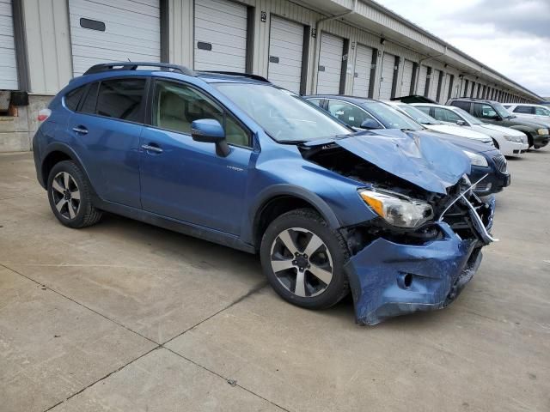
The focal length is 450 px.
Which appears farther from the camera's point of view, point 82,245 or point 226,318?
point 82,245

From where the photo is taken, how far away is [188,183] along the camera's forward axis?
368 cm

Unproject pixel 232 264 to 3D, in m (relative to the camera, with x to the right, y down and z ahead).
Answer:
(-0.39, 0.53, 4.04)

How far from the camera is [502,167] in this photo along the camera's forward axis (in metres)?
6.46

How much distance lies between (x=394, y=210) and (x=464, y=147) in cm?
452

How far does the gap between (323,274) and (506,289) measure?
1.84m

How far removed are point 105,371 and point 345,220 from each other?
5.55 ft

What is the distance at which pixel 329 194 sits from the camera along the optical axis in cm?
299

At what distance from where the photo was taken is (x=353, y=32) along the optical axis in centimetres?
1842

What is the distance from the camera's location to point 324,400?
233 cm

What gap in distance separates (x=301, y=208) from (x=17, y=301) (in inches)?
83.3

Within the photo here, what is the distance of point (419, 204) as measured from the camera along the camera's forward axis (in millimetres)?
2951

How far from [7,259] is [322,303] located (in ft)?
8.99

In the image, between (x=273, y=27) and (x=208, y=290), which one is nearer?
(x=208, y=290)

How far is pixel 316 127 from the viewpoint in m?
4.01

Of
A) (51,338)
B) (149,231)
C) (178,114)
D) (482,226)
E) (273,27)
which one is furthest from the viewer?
(273,27)

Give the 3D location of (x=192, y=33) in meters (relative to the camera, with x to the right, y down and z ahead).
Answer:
(-2.12, -4.48, 11.53)

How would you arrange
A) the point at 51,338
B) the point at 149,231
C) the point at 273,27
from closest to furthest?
the point at 51,338
the point at 149,231
the point at 273,27

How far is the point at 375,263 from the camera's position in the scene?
2857 millimetres

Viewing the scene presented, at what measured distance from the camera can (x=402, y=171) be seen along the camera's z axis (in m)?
2.99

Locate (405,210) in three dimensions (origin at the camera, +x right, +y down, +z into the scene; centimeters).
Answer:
(83, 3, 286)

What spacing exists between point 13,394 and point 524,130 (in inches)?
653

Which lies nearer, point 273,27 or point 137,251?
point 137,251
